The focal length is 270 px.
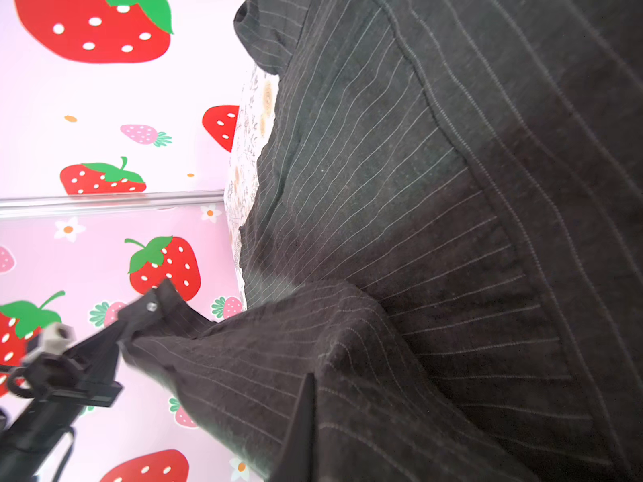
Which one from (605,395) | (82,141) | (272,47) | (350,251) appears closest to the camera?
(605,395)

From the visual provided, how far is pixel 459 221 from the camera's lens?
0.127 meters

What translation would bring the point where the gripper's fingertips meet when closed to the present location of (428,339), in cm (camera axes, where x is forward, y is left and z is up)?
(5.6, -6.1, -0.3)

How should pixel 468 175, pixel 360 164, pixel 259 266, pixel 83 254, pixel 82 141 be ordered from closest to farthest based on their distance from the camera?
pixel 468 175 < pixel 360 164 < pixel 259 266 < pixel 82 141 < pixel 83 254

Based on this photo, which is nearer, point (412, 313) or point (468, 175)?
point (468, 175)

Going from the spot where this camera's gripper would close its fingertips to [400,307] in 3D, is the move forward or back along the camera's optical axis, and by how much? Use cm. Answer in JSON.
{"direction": "forward", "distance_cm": 7.4}

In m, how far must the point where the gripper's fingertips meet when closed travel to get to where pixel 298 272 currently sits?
0.231

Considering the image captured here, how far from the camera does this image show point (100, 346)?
38.2 centimetres

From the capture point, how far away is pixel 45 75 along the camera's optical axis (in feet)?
1.328

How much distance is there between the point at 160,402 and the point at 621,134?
0.839 meters

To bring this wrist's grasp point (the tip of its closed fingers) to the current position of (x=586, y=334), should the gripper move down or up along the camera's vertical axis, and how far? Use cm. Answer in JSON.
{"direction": "up", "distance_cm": 2.0}

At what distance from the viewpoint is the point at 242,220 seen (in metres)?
0.596

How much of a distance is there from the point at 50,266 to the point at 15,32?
499 millimetres

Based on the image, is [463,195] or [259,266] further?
[259,266]

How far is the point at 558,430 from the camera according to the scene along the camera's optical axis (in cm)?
10.1

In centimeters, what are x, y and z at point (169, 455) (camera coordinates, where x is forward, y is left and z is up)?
(63.0, 35.0, -46.3)

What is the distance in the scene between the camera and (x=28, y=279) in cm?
62.3

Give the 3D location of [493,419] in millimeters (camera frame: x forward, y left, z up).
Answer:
(124, -77, -75)

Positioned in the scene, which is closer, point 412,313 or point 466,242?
point 466,242

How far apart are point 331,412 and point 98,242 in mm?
855

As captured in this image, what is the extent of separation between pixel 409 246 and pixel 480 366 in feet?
0.210

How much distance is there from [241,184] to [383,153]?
0.449m

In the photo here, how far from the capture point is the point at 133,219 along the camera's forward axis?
74.6 centimetres

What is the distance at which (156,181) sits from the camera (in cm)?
72.0

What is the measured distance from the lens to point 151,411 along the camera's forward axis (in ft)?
2.100

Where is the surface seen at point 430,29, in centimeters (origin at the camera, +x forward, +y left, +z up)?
(12.7, -5.2, 9.4)

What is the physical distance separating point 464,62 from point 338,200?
0.401 ft
